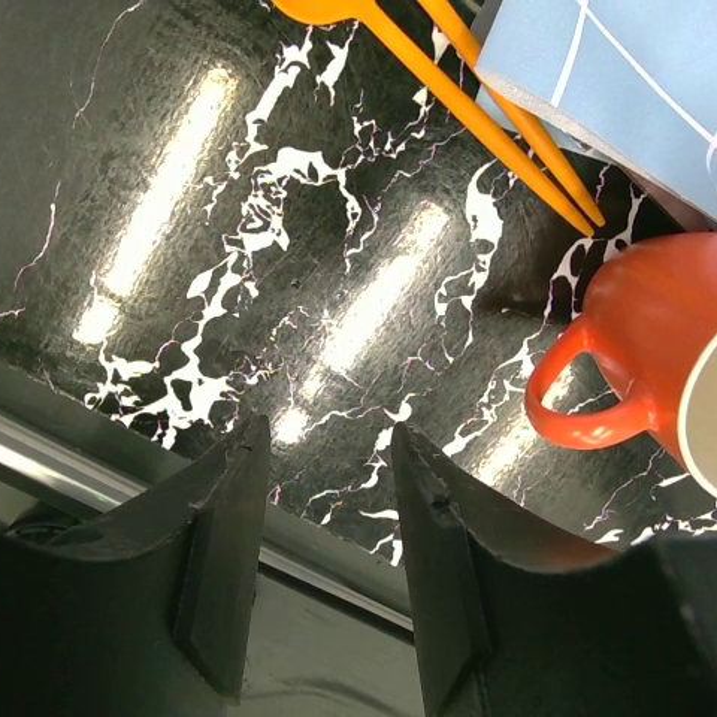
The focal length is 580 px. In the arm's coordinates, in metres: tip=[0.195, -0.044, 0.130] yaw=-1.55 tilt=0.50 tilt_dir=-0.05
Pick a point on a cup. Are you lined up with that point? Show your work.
Cup: pixel (696, 321)
Spot straight below the gripper: (324, 308)
Offset right in the image ~ 0.109 m
Offset up in the image ~ 0.022 m (measured parallel to the ground, though from here the point appears below the landing spot)
Image right, in the arm's axes = (cos(yaw), sin(yaw)) = (cos(-1.55), sin(-1.55)) = (0.021, -1.000)
Image up, in the arm's axes = (-sin(yaw), cos(yaw)) = (1.000, 0.021)
Move = offset right * image right + offset up * image up = 0.109 * (0.021, -1.000) + 0.022 * (1.000, 0.021) = (0.024, -0.109) m
Target = tip + move = (0.195, -0.044) + (0.024, -0.109) = (0.219, -0.153) m
Length of the move = sqrt(0.024**2 + (-0.109)**2) = 0.112 m
Lined up (within 0.02 m)? 0.112 >= 0.02, so no
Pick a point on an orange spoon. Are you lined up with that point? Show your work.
Orange spoon: pixel (539, 141)
Spot straight below the gripper: (324, 308)
Offset right in the image ~ 0.086 m
Offset up in the image ~ 0.072 m
Image right, in the arm's axes = (cos(yaw), sin(yaw)) = (cos(-1.55), sin(-1.55)) = (0.021, -1.000)
Image up, in the arm's axes = (-sin(yaw), cos(yaw)) = (1.000, 0.021)
Move = offset right * image right + offset up * image up = 0.086 * (0.021, -1.000) + 0.072 * (1.000, 0.021) = (0.074, -0.084) m
Target = tip + move = (0.195, -0.044) + (0.074, -0.084) = (0.269, -0.128) m
Length of the move = sqrt(0.074**2 + (-0.084)**2) = 0.112 m
Lined up (within 0.02 m)? 0.112 >= 0.02, so no
